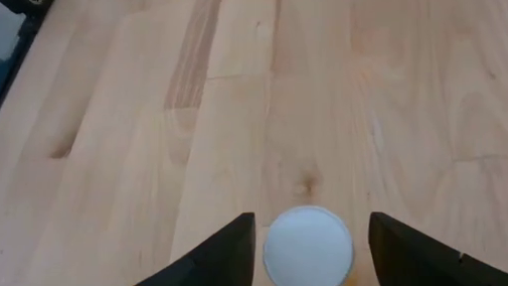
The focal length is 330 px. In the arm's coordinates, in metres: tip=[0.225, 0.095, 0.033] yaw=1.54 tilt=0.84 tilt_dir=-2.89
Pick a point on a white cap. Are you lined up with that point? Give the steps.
White cap: at (309, 243)
Spot straight below the gripper: (311, 224)
Error right in the picture ≈ 0.001 m
Error up in the picture ≈ -0.009 m
Picture right, in the arm's axes = (cos(yaw), sin(yaw)) = (cos(1.54), sin(1.54)) = (0.031, 1.000)
Picture up, in the arm's axes = (-sin(yaw), cos(yaw)) = (-1.000, 0.031)
Move = error right × picture right + error up × picture up = 0.001 × (0.031, 1.000) + (-0.009) × (-1.000, 0.031) = (0.009, 0.001) m
Goal = tip + move = (0.225, 0.095) + (0.009, 0.001) = (0.234, 0.096) m
Distance to move = √(0.009² + 0.001²) = 0.009 m
Lined up (within 0.02 m)? 0.009 < 0.02, so yes
